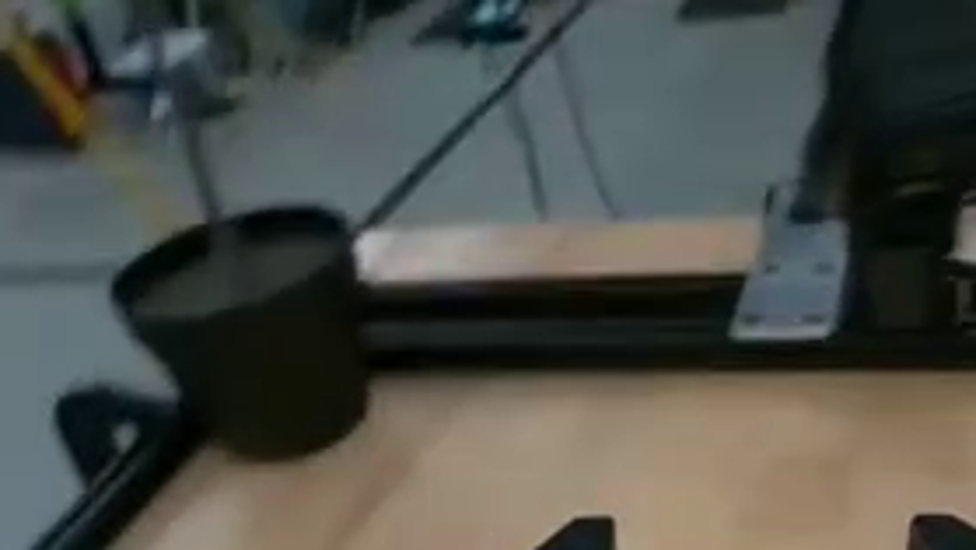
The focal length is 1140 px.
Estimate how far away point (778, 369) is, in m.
0.586
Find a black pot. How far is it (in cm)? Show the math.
Location: (246, 327)
Opposite edges: (227, 248), (283, 458)
Size in the image = √((283 − 227)² + (458 − 248)²) = 217 px
True size ≈ 10.9 cm
Distance from the camera = focal length × true size ÷ size in the image = 1140 × 10.9 ÷ 217 = 57.3 cm
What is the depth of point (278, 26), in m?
4.979
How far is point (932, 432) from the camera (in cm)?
52.6
